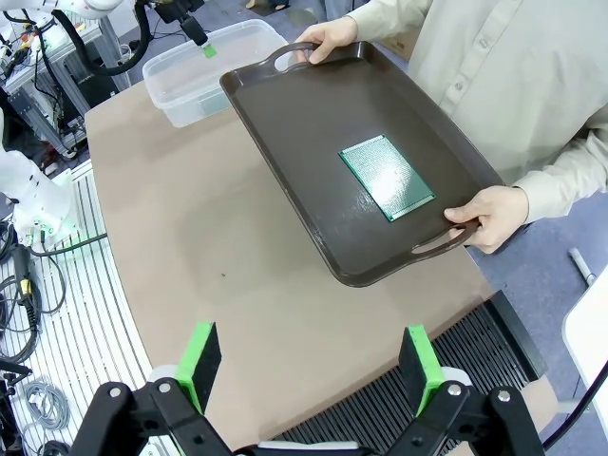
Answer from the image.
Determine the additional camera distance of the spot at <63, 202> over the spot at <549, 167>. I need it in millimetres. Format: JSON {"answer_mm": 318}
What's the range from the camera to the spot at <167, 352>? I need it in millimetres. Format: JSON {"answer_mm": 532}
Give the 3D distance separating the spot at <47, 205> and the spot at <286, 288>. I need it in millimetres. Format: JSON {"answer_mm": 669}
